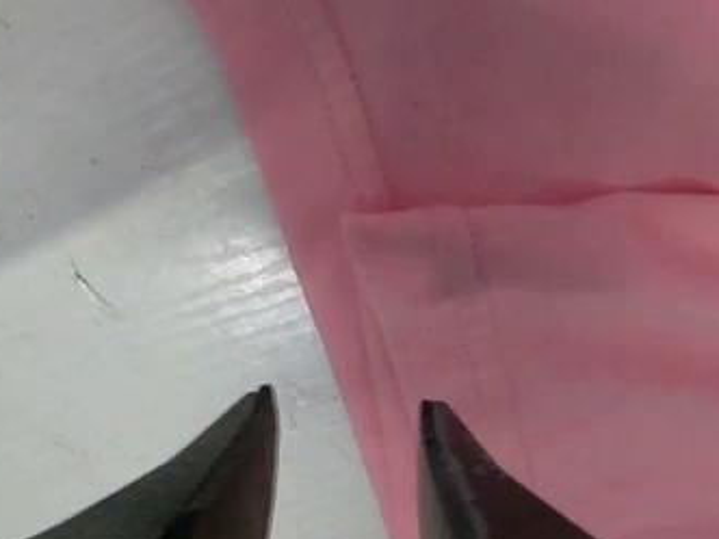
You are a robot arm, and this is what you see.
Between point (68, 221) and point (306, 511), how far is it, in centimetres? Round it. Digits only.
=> 9
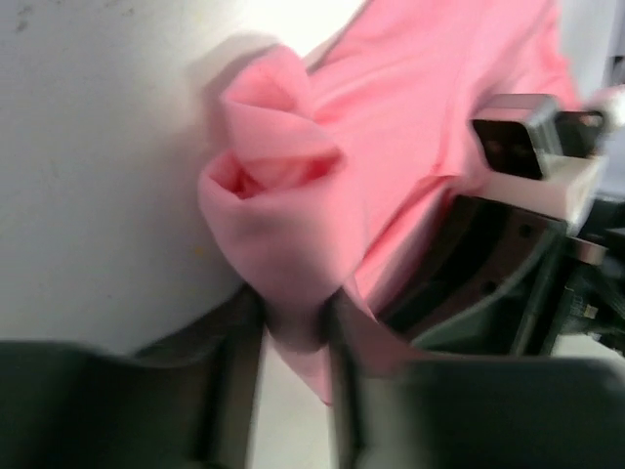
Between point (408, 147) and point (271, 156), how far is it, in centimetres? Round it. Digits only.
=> 10
